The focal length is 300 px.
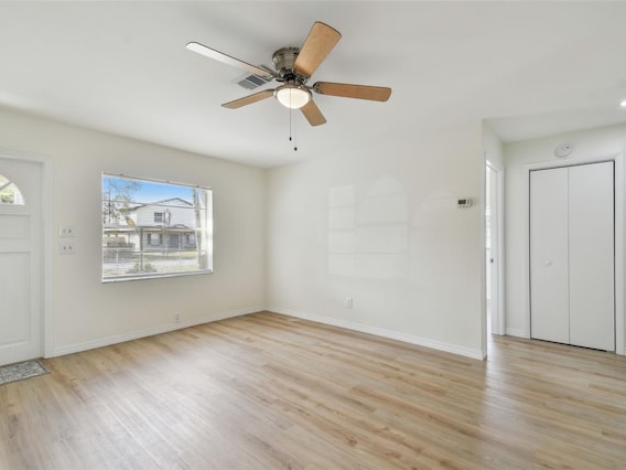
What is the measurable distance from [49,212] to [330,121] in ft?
10.5

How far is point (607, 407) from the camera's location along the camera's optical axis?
2.21m

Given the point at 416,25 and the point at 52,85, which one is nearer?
the point at 416,25

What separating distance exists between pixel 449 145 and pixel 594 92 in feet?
4.14

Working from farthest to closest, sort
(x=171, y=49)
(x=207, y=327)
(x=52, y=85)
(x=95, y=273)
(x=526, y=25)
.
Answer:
(x=207, y=327) → (x=95, y=273) → (x=52, y=85) → (x=171, y=49) → (x=526, y=25)

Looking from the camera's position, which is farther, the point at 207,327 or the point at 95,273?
the point at 207,327

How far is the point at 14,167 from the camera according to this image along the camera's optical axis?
3293 millimetres

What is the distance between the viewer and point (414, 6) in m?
1.66

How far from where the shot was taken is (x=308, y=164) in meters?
4.95

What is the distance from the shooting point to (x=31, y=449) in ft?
6.40

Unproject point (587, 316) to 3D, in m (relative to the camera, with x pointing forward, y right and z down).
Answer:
(3.41, 3.22, 0.95)

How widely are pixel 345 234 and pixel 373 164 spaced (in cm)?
106

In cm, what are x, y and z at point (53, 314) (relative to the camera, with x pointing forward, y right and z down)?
(341, -280, 87)

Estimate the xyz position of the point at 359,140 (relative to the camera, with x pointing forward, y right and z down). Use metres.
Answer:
(3.98, 0.63, -1.24)

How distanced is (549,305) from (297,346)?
3.17 metres

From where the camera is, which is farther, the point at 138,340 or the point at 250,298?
the point at 250,298

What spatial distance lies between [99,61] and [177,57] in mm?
580

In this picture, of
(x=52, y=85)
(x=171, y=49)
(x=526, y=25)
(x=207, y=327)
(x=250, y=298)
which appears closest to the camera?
(x=526, y=25)

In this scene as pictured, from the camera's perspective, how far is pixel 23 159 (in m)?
3.28

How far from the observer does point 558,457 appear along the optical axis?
1728 mm

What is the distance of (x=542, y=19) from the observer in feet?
5.66

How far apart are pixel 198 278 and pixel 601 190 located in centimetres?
533

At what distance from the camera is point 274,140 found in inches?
156
